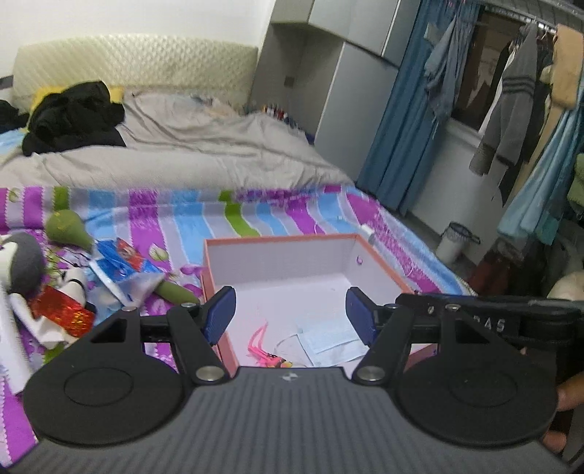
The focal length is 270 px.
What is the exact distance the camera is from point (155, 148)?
86.5 centimetres

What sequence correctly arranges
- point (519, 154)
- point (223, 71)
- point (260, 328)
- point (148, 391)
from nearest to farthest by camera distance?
point (148, 391)
point (260, 328)
point (519, 154)
point (223, 71)

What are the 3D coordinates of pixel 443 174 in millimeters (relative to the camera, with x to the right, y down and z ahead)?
(1344, -493, 2118)

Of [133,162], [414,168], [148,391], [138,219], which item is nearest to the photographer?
[148,391]

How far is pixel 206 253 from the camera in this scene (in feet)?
1.416

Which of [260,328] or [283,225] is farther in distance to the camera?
[283,225]

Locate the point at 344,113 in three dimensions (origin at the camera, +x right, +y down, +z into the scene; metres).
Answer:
(0.424, -0.942, 2.044)

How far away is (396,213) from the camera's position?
7.994 ft

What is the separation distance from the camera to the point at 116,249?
1.497ft

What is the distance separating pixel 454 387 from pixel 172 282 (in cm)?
52.2

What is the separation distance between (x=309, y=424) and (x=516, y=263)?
1.831 metres

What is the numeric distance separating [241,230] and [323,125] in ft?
5.213

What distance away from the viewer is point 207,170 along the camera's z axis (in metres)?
0.759

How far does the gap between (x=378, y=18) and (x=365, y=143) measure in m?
1.174

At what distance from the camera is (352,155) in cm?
240.7

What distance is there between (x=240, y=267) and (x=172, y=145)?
658 mm

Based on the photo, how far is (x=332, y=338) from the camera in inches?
18.89

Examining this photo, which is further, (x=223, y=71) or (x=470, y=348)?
(x=223, y=71)

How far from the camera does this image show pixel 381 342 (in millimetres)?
73

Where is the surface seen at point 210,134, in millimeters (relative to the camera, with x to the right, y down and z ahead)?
(-321, -381, 1015)

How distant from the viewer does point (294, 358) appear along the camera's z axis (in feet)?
1.409

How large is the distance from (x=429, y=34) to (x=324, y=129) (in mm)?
1168

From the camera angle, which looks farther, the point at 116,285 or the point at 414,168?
the point at 414,168
